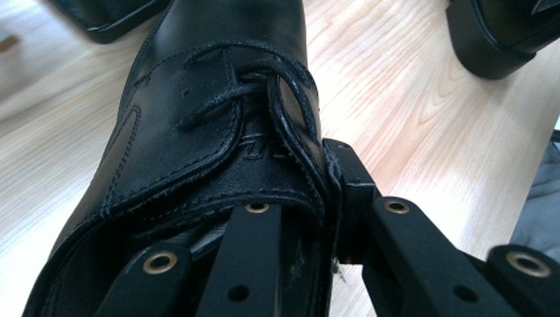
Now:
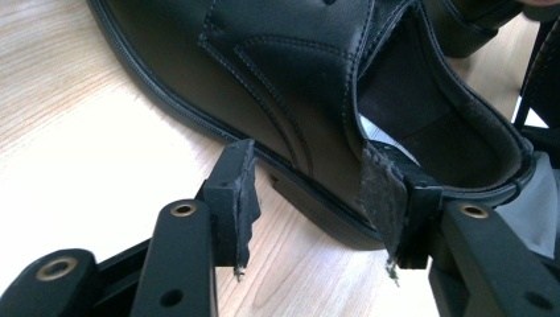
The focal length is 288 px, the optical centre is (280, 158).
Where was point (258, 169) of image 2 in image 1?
hidden
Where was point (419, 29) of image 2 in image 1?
moved
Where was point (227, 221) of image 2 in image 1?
on the gripper
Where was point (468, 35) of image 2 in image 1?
[503, 59]
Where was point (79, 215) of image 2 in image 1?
hidden
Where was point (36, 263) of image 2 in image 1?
on the gripper
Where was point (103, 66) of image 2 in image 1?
hidden
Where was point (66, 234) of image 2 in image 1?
hidden
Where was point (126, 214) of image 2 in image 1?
hidden
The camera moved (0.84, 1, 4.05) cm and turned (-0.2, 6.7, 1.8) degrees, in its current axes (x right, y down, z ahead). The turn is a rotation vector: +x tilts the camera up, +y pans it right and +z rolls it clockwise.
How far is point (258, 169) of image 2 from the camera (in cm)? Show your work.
Same point in image 1: hidden, so can't triangulate
Depth by eye ≈ 18.2 cm
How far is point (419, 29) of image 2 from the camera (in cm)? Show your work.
Same point in image 1: it moved, so can't triangulate
Depth by eye ≈ 13.3 cm
